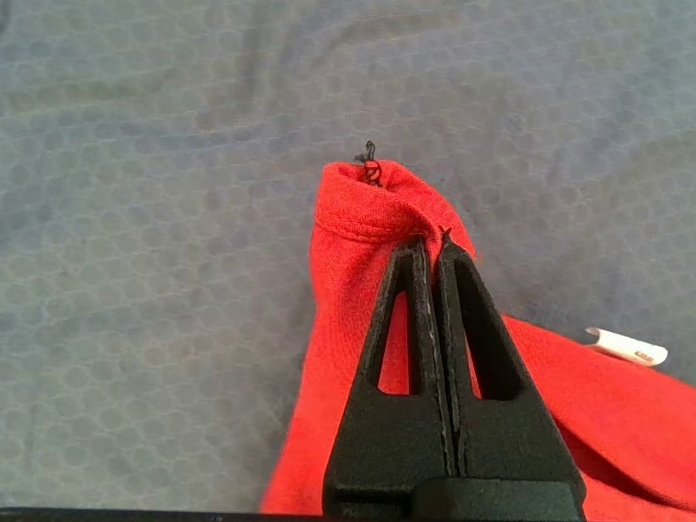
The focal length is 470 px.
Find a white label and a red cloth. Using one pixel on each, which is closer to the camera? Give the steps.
White label: at (626, 346), depth ≈ 17.1 cm
Red cloth: at (373, 210), depth ≈ 13.0 cm
Compare the depths: 13.0 < 17.1
Closer: red cloth
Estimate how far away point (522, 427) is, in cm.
7.6
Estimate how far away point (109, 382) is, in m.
0.156
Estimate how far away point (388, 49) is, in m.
0.172
